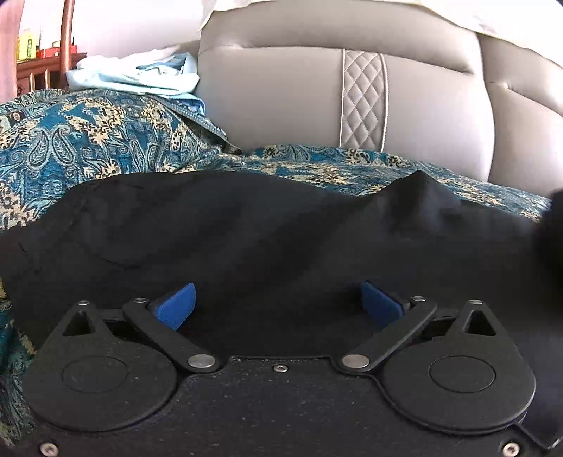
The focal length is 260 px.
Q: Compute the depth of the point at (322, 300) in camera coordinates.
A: 0.146 meters
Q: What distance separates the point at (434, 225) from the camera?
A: 0.202 meters
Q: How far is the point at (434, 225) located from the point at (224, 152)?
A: 0.429 meters
